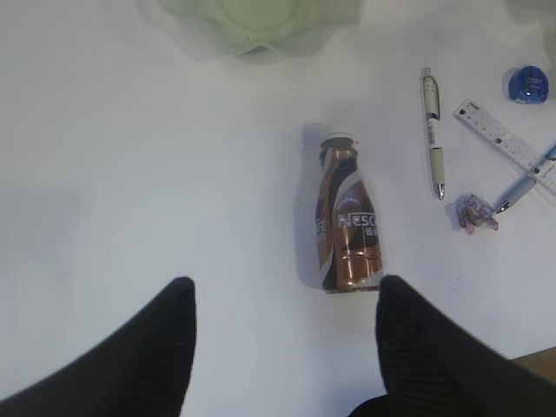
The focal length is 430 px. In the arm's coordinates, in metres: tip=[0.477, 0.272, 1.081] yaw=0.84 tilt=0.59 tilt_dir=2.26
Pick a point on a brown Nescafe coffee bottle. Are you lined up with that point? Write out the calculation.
Brown Nescafe coffee bottle: pixel (350, 255)
Going straight down, the gripper lands at: (251, 292)
Gap right in the image ~ 0.085 m
Gap up in the image ~ 0.032 m
Image right, in the arm's axes = (cos(yaw), sin(yaw)) = (cos(0.84), sin(0.84)) = (0.667, 0.745)
Image up, in the arm's axes = (-sin(yaw), cos(yaw)) = (-0.745, 0.667)
Move = gap right * image right + gap up * image up = 0.085 * (0.667, 0.745) + 0.032 * (-0.745, 0.667) = (0.033, 0.085) m
Target = tip + move = (0.477, 0.272) + (0.033, 0.085) = (0.510, 0.357) m
Distance to move = sqrt(0.033**2 + 0.085**2) = 0.091 m
Lined up (within 0.02 m)? 0.091 >= 0.02, so no
